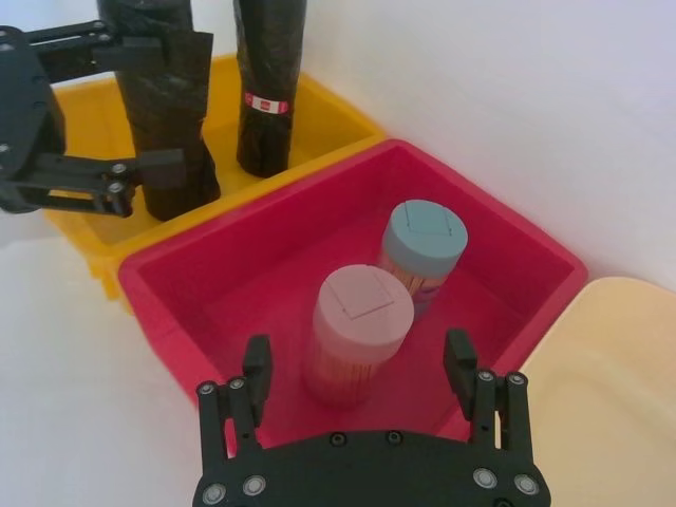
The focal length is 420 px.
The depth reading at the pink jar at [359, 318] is 19.9 centimeters.
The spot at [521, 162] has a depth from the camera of 29.6 centimeters.
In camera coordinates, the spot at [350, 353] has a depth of 19.9 centimeters.
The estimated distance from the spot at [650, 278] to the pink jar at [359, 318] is 20.1 centimeters.
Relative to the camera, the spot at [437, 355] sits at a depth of 28.1 centimeters.
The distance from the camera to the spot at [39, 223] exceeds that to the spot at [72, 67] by 9.4 centimeters.
